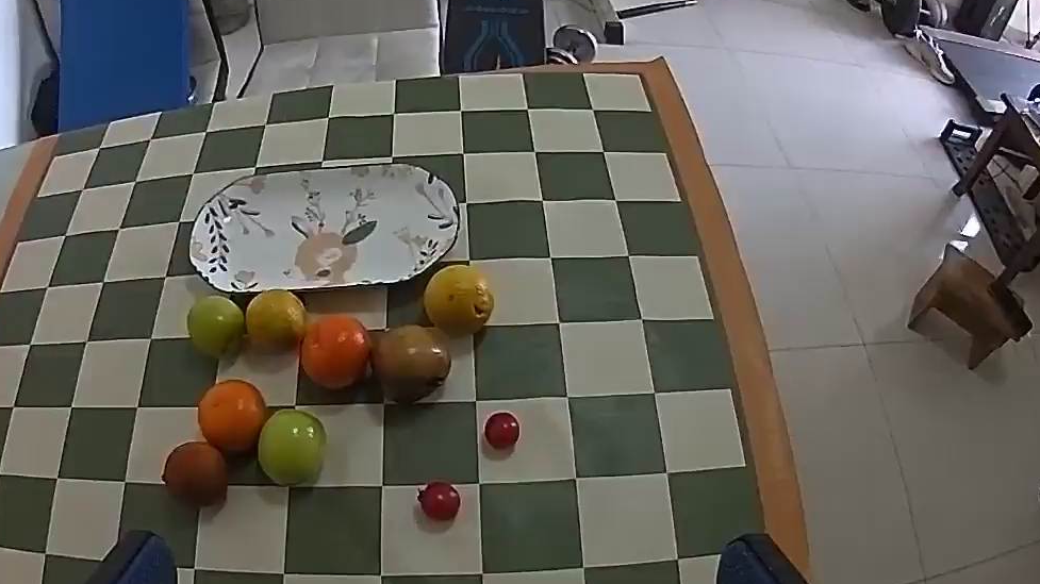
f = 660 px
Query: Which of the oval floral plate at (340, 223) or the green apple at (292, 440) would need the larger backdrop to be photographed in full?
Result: The oval floral plate
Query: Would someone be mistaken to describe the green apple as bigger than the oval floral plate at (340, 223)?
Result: Yes
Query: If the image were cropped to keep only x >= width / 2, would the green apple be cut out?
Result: Yes
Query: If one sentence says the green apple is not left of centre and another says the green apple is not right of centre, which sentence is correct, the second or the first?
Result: The second
